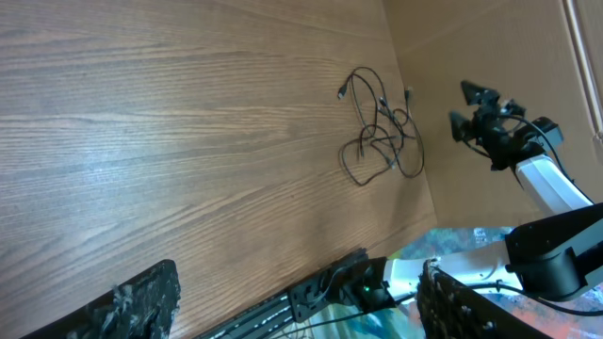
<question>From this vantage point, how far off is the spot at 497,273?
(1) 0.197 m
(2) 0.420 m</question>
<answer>2</answer>
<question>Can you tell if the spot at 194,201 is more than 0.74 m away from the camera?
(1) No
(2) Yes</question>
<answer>1</answer>
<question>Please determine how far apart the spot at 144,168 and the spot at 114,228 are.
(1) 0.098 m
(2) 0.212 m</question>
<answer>1</answer>
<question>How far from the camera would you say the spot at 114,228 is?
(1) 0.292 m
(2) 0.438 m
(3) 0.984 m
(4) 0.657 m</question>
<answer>2</answer>
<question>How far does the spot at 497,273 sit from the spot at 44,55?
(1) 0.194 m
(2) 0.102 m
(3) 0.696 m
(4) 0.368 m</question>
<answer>3</answer>
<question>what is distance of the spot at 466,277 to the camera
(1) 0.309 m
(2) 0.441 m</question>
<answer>2</answer>
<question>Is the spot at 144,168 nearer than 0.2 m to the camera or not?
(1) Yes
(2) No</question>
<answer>2</answer>
